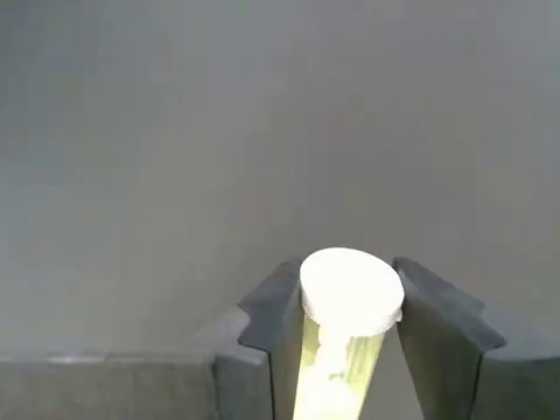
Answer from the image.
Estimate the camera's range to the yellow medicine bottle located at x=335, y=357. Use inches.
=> ~3.5 in.
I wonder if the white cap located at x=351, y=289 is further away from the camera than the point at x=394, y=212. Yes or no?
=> No.
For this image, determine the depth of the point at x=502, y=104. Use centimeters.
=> ~20.2 cm.
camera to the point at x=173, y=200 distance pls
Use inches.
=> ~7.2 in.
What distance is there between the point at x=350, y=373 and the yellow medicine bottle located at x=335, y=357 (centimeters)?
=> ~0.7 cm.
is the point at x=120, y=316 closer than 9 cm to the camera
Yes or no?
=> No.
